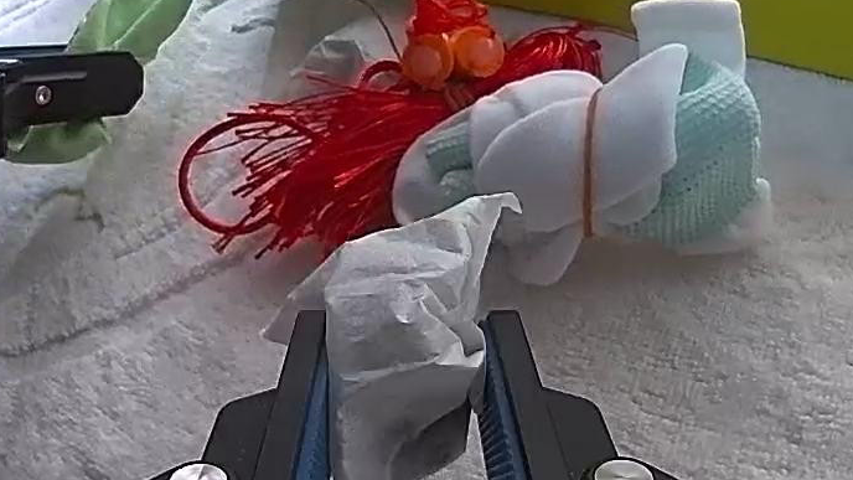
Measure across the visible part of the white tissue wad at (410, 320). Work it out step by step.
Actual size ≈ 3.7 cm
Edge pixels: (377, 232), (460, 453)
Size in pixels = √((460 − 377)² + (453 − 232)²) = 236 px
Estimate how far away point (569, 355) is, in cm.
15.1
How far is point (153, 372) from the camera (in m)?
0.17
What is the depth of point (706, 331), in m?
0.15
